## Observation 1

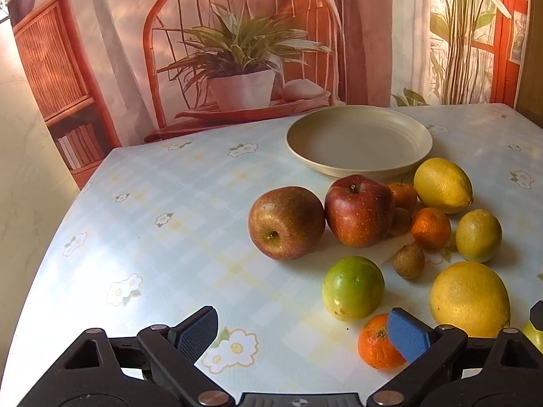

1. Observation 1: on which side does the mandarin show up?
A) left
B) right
B
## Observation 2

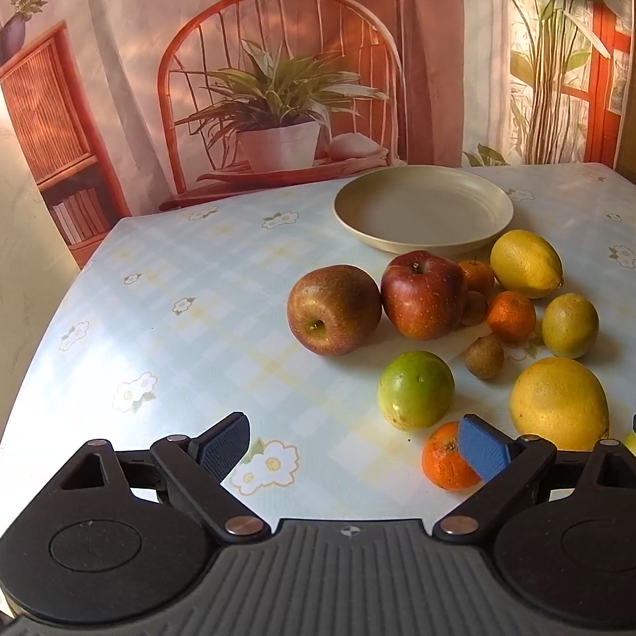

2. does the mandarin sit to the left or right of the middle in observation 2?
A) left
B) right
B
